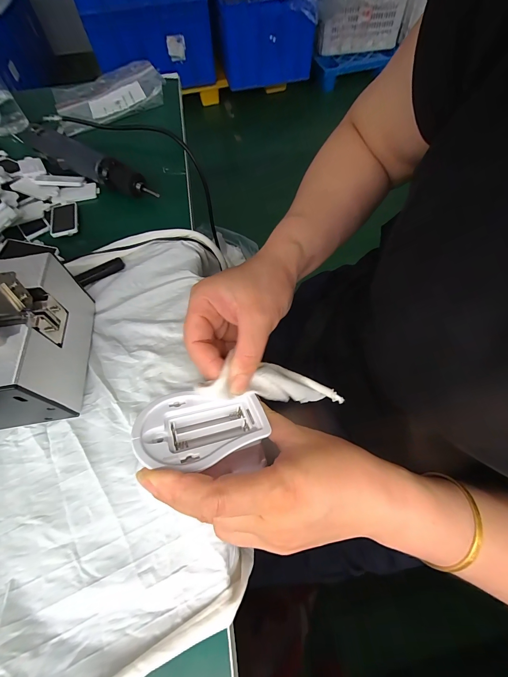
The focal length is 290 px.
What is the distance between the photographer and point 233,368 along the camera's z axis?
0.213 m

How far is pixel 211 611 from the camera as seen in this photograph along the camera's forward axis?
0.619 feet

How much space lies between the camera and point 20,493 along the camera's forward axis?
0.232 meters

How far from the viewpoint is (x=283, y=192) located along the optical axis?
5.416 feet

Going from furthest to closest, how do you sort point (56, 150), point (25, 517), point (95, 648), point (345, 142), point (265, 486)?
point (56, 150), point (345, 142), point (25, 517), point (95, 648), point (265, 486)

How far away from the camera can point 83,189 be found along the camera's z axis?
0.414 metres

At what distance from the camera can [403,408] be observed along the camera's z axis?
0.714 ft

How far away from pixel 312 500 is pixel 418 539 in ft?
0.270

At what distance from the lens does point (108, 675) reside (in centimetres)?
17.6

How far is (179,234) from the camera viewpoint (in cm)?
35.3

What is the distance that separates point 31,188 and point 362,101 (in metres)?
0.436

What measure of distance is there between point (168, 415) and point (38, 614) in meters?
0.158

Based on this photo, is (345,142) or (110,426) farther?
(345,142)

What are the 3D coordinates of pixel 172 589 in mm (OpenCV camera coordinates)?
(-56, 173, 199)

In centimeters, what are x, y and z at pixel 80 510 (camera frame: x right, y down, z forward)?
(-13.6, 13.5, 22.5)

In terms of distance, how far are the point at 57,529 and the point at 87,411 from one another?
3.52 inches

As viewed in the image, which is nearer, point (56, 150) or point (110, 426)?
point (110, 426)

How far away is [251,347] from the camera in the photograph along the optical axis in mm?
213

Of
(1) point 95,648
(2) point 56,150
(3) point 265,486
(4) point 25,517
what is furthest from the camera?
(2) point 56,150

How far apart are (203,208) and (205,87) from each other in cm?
161.3

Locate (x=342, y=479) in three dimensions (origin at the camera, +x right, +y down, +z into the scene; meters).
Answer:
(0.054, 0.086, 0.175)

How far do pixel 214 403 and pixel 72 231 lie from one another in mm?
311

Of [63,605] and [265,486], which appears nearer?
[265,486]
